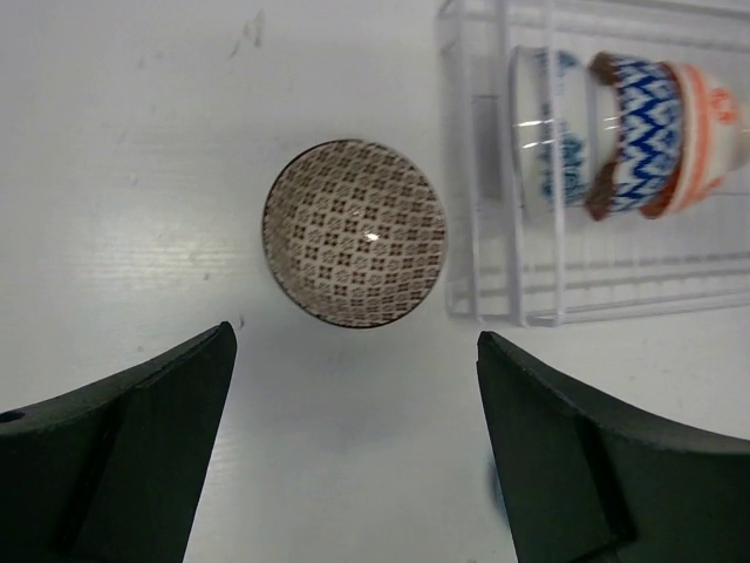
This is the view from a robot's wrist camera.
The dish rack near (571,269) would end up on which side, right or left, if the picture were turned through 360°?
right
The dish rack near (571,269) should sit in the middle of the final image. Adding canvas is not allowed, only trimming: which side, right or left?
left
